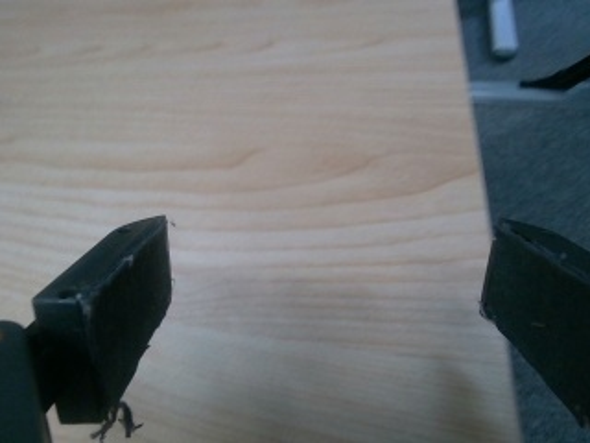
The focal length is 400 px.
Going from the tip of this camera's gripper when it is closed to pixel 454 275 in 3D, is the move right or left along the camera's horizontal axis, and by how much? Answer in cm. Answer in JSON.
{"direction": "right", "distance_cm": 4.5}

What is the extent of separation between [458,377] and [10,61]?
0.325m

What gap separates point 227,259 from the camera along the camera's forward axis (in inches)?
5.67

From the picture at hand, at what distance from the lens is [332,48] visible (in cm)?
23.2

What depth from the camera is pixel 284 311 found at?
0.423ft

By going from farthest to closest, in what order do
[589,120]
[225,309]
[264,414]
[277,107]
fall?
[589,120] > [277,107] > [225,309] > [264,414]

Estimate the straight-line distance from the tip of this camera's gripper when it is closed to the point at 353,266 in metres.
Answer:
0.029

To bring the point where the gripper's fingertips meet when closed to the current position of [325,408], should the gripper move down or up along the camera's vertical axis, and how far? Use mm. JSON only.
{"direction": "down", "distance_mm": 45}

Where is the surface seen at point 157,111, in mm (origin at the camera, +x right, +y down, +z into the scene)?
(-73, -58, 210)

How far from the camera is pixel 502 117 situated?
1.147 m

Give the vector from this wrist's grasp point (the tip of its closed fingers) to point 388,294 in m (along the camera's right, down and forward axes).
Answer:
(0.023, 0.017, 0.017)

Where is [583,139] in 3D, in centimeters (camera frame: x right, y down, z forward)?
(75.1, -21.4, 105.0)

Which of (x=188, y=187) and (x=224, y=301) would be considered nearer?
(x=224, y=301)

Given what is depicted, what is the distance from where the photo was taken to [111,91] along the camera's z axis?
22.8 cm

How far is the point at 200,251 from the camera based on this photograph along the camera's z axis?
0.485 feet

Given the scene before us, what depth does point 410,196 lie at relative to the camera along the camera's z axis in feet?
0.508

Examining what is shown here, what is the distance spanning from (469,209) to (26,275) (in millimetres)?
167

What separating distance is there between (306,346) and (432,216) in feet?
0.218

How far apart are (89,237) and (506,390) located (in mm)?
152

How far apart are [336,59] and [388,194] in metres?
0.105

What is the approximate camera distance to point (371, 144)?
6.93 inches

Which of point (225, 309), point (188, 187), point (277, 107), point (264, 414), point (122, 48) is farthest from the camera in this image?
point (122, 48)

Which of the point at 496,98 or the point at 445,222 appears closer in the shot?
the point at 445,222

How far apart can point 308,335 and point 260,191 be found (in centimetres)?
6.5

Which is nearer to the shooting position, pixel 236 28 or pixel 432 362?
pixel 432 362

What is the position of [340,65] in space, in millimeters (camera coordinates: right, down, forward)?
(25, -85, 220)

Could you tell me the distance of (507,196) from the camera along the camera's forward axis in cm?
96.4
